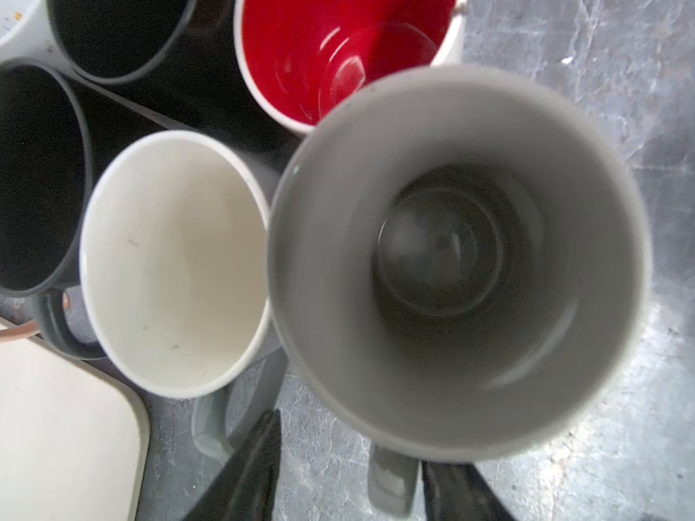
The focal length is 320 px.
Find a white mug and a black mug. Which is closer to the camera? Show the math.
White mug: at (175, 221), depth ≈ 13.1 cm
Black mug: at (40, 131), depth ≈ 15.4 cm
Depths: 13.1 < 15.4
Answer: white mug
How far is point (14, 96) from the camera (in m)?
0.138
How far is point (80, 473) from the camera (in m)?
0.256
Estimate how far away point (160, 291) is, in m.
0.129
